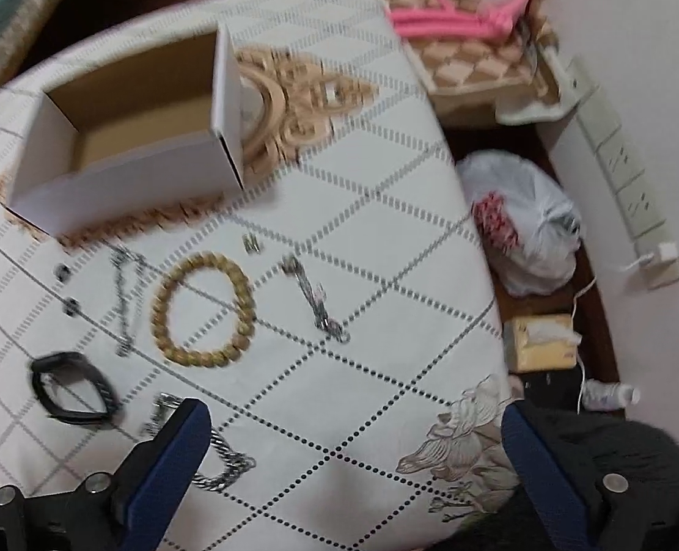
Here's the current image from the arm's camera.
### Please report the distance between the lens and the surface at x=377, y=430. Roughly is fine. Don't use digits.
twenty-two centimetres

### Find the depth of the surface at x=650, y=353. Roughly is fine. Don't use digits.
forty-nine centimetres

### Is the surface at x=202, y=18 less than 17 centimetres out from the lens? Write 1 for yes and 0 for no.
0

